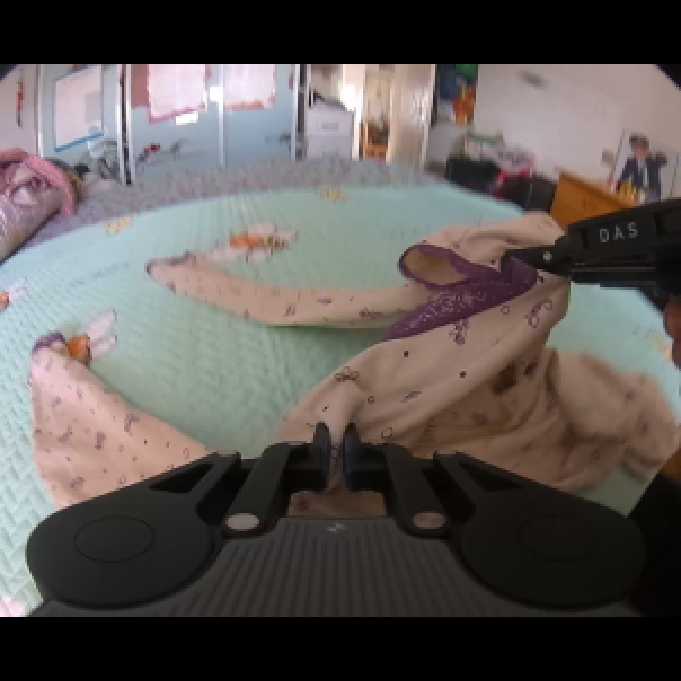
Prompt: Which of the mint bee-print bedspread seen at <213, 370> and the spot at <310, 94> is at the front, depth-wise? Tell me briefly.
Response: The mint bee-print bedspread seen at <213, 370>, I think.

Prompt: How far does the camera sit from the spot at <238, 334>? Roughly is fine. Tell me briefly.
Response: 310 mm or so.

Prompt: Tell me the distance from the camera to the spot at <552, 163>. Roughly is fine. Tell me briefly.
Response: 1373 mm from the camera.

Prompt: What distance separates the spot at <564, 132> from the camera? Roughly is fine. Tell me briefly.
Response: It's roughly 1195 mm from the lens.

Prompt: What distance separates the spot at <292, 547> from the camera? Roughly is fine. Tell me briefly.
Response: 52 mm, roughly.

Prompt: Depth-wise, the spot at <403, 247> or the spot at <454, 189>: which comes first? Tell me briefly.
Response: It's the spot at <403, 247>.

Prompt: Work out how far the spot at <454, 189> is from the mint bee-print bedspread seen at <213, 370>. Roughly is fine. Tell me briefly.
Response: It's about 1030 mm.

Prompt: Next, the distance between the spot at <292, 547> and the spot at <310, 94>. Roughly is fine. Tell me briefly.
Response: 2547 mm

